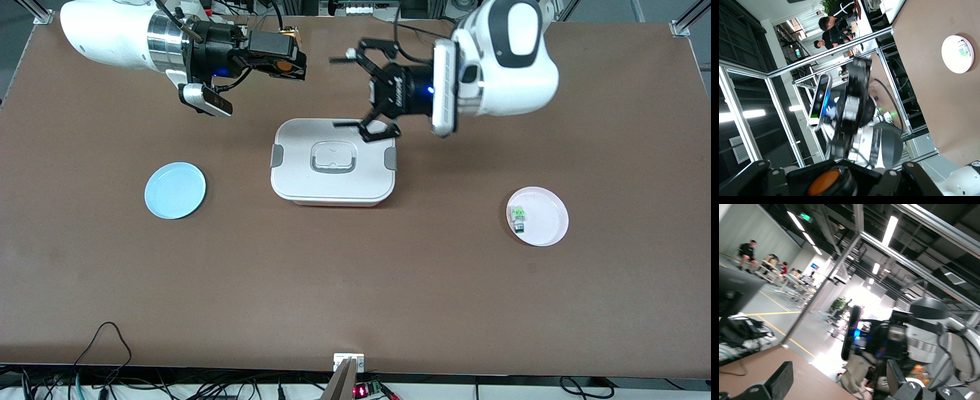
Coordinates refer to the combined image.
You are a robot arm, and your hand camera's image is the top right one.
(1) What is the depth value of the switch at [826, 182]?
a: 51mm b: 94mm
Solution: b
(2) I want to know how far the surface at [930, 82] is from the camera.
a: 1099mm b: 2341mm c: 4986mm d: 516mm
Solution: a
(3) How far back from the lens is the surface at [866, 14]?
a: 3060mm b: 1317mm c: 2008mm d: 864mm
Solution: c
(4) what depth is the surface at [822, 98] at
a: 184mm b: 93mm c: 259mm d: 131mm
Solution: c
(5) Need the closer of the surface at [880, 133] and the surface at [859, 68] to the camera.
a: the surface at [859, 68] b: the surface at [880, 133]
Solution: a
(6) Checking: how far is the surface at [902, 47] from my camera right now?
a: 3651mm b: 1311mm c: 2188mm d: 786mm
Solution: b
(7) In this picture, how far from the camera is the surface at [779, 71]?
a: 1330mm b: 2826mm
Solution: a
